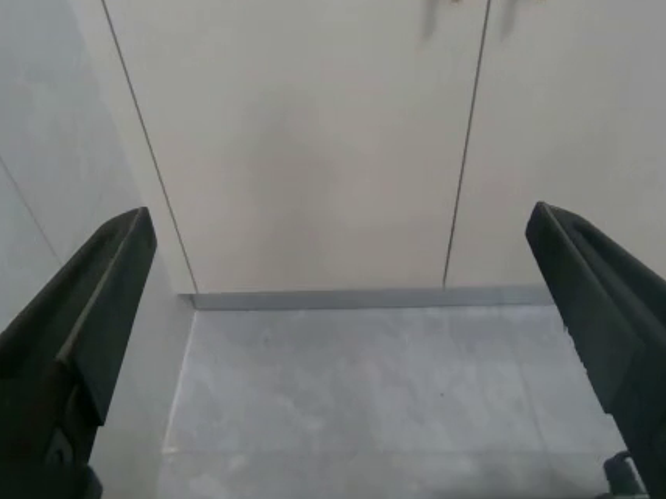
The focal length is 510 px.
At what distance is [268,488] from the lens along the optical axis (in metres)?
0.725

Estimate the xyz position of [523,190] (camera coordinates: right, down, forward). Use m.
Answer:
(0.253, -0.079, 0.693)

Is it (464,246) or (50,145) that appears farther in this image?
(464,246)

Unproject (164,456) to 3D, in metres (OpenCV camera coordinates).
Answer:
(-0.252, 0.308, 0.747)

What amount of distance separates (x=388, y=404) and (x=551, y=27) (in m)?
0.565

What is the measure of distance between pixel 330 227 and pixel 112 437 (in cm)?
38.9

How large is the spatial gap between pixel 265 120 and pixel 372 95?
0.427 feet

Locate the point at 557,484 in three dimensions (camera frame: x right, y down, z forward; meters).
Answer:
(0.311, 0.327, 0.724)

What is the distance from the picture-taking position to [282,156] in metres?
0.645

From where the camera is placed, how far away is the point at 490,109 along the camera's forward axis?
60.6 centimetres

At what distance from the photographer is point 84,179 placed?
52.7cm

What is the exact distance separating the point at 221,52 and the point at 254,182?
179 millimetres

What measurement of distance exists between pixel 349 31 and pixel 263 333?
54.0cm

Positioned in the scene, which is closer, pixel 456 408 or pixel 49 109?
pixel 49 109

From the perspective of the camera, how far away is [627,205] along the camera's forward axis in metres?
0.716

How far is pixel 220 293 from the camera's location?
2.856ft

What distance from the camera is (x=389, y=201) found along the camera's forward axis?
699 mm

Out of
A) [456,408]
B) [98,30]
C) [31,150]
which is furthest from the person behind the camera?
[456,408]

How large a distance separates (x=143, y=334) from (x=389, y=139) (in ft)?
1.397

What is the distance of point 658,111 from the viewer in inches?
24.22

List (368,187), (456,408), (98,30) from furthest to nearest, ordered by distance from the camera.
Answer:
(456,408), (368,187), (98,30)

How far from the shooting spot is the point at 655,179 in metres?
0.687

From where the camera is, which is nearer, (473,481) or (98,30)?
(98,30)
